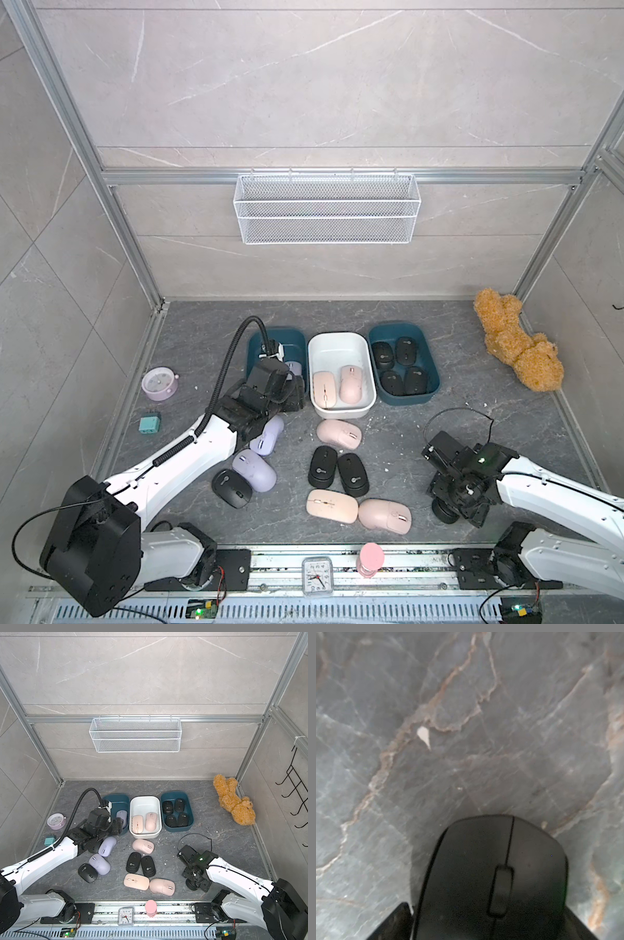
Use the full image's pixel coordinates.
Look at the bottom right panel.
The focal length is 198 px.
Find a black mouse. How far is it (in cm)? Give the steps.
Pixel: (489, 883)
Endpoints: (421, 892), (565, 905)
Span in the image = sqrt((565 - 421)**2 + (905 - 892)**2) = 145 px
Actual span ~ 5.7 cm
Distance = focal length * actual span / span in the image = 198 * 5.7 / 145 = 7.8 cm
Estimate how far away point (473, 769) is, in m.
0.08
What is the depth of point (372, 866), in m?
0.10
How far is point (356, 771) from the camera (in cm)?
8.0
